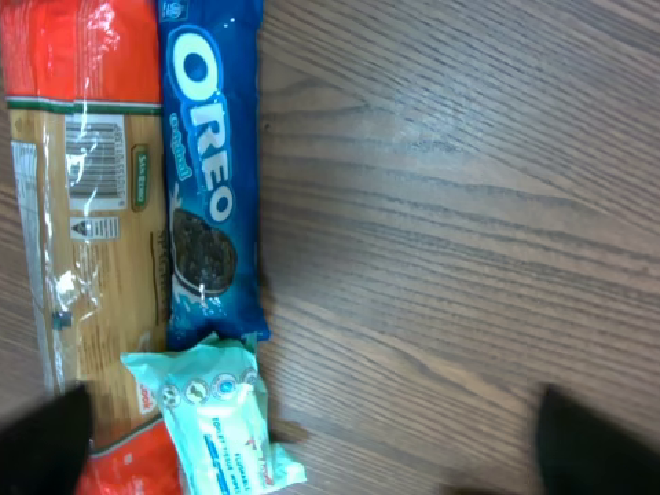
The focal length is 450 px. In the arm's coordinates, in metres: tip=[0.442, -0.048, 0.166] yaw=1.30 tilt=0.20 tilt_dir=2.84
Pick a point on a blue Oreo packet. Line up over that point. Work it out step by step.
Blue Oreo packet: pixel (206, 26)
Spot straight below the gripper: (305, 231)
Offset right in the picture ~ -0.045 m
Offset up in the picture ~ 0.103 m
Picture right, in the arm's axes = (cos(yaw), sin(yaw)) = (cos(1.30), sin(1.30)) = (0.267, 0.964)
Picture up, in the arm's axes = (-sin(yaw), cos(yaw)) = (-0.964, 0.267)
Move = offset right * picture right + offset up * picture up = -0.045 * (0.267, 0.964) + 0.103 * (-0.964, 0.267) = (-0.111, -0.016) m
New position = tip + move = (0.442, -0.048) + (-0.111, -0.016) = (0.331, -0.064) m
Length of the move = sqrt((-0.111)**2 + (-0.016)**2) = 0.112 m
Lined up before moving (within 0.02 m)? 0.112 >= 0.02, so no
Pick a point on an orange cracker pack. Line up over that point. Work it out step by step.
Orange cracker pack: pixel (79, 43)
Spot straight below the gripper: (305, 231)
Offset right in the picture ~ -0.098 m
Offset up in the picture ~ 0.093 m
Picture right, in the arm's axes = (cos(yaw), sin(yaw)) = (cos(1.30), sin(1.30)) = (0.267, 0.964)
Picture up, in the arm's axes = (-sin(yaw), cos(yaw)) = (-0.964, 0.267)
Move = offset right * picture right + offset up * picture up = -0.098 * (0.267, 0.964) + 0.093 * (-0.964, 0.267) = (-0.116, -0.070) m
New position = tip + move = (0.442, -0.048) + (-0.116, -0.070) = (0.326, -0.118) m
Length of the move = sqrt((-0.116)**2 + (-0.070)**2) = 0.135 m
Lined up before moving (within 0.02 m)? 0.135 >= 0.02, so no
